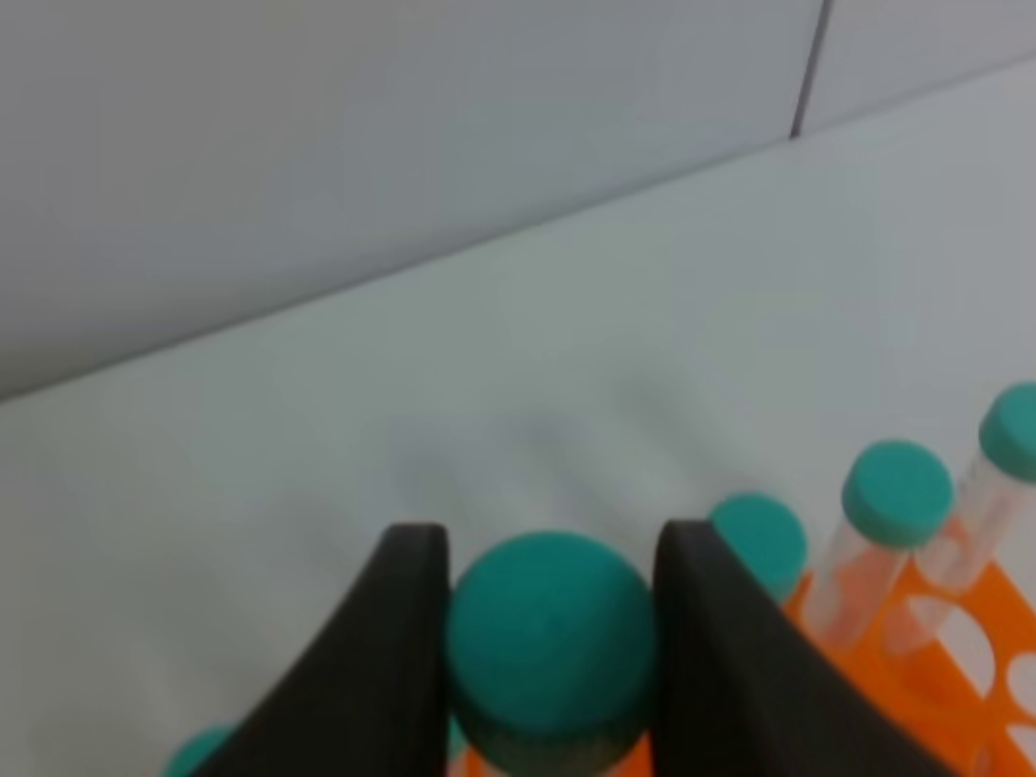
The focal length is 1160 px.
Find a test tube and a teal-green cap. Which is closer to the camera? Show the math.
Test tube: at (552, 619), depth ≈ 10.3 cm
Teal-green cap: at (879, 513), depth ≈ 26.3 cm
Compare the depths: 10.3 < 26.3
Answer: test tube
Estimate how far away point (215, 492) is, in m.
0.408
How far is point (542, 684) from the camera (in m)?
0.099
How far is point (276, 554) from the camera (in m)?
0.393
